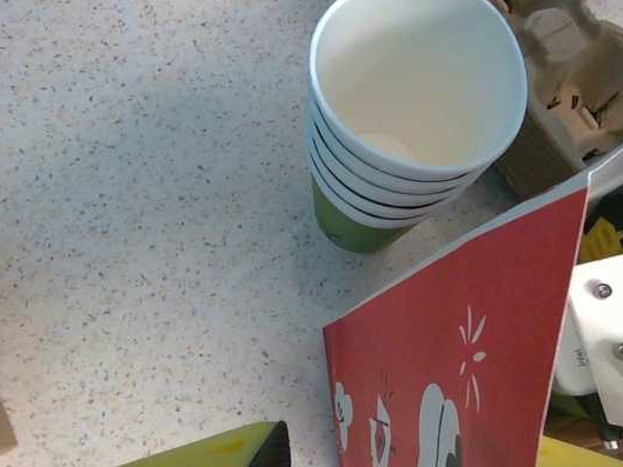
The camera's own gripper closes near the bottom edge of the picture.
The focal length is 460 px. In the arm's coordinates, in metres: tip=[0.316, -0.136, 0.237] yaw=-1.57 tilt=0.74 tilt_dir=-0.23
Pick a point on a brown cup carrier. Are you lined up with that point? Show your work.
Brown cup carrier: pixel (600, 87)
Where the gripper would land if it went straight down: (312, 408)
Error right in the picture ≈ 0.189 m
Error up in the picture ≈ 0.220 m
Picture right, in the arm's axes = (cos(yaw), sin(yaw)) = (cos(-1.57), sin(-1.57)) = (0.001, -1.000)
Picture up, in the arm's axes = (-sin(yaw), cos(yaw)) = (1.000, 0.001)
Move = error right × picture right + error up × picture up = 0.189 × (0.001, -1.000) + 0.220 × (1.000, 0.001) = (0.220, -0.189) m
Target = tip + move = (0.316, -0.136) + (0.220, -0.189) = (0.536, -0.325) m
Length of the move = √(0.220² + (-0.189)²) = 0.290 m
Lined up (within 0.02 m)? 0.290 ≥ 0.02, so no
